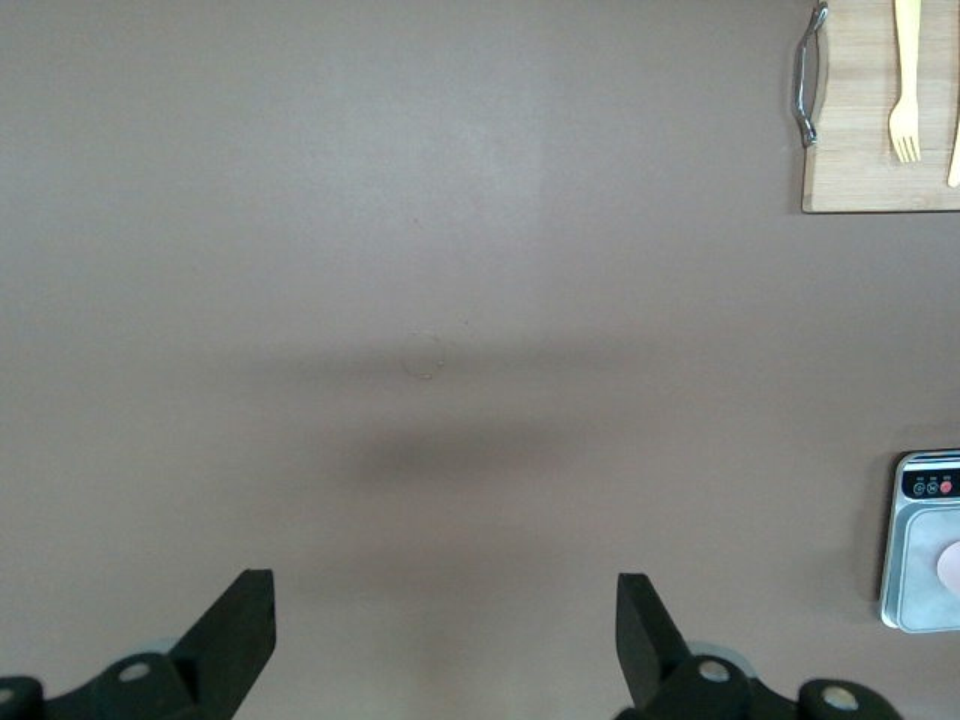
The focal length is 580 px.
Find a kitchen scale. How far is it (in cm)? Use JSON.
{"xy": [921, 569], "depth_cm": 60.4}
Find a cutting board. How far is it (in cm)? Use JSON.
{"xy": [855, 173], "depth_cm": 53.9}
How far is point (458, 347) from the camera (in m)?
0.554
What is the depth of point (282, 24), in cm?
48.5
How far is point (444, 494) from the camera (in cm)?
58.5
